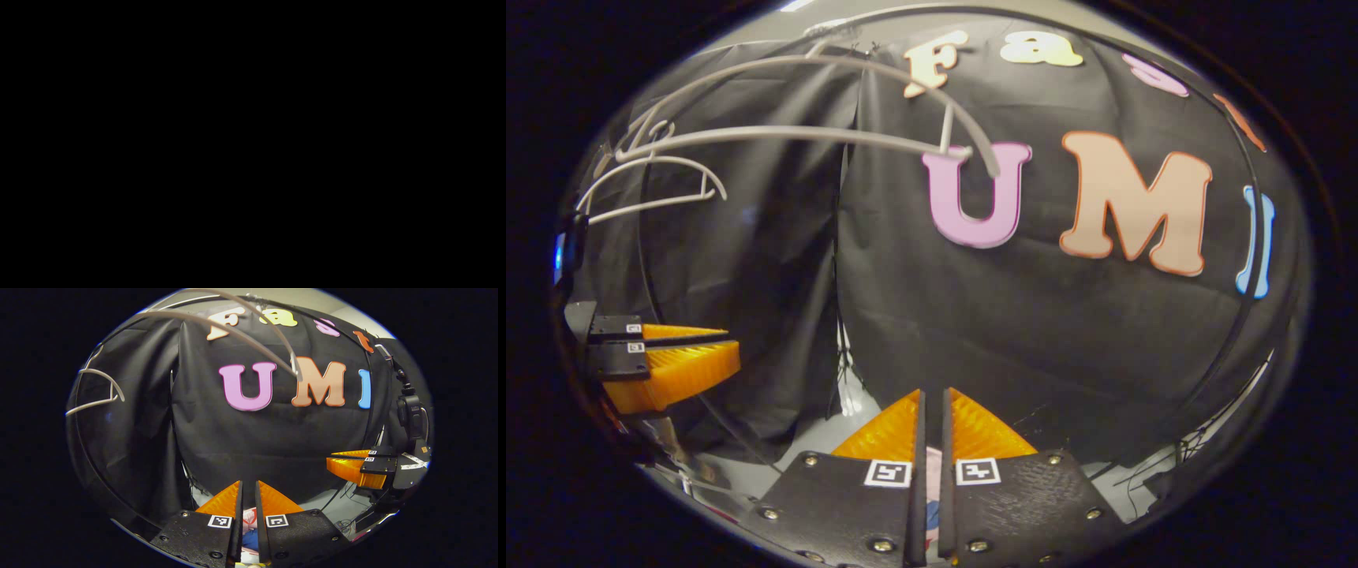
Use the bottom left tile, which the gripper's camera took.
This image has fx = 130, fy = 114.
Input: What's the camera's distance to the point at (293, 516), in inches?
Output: 2.0 in
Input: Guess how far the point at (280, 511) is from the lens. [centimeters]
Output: 6.6 cm
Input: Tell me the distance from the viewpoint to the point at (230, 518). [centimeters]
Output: 5.3 cm
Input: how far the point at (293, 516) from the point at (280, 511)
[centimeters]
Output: 1.7 cm
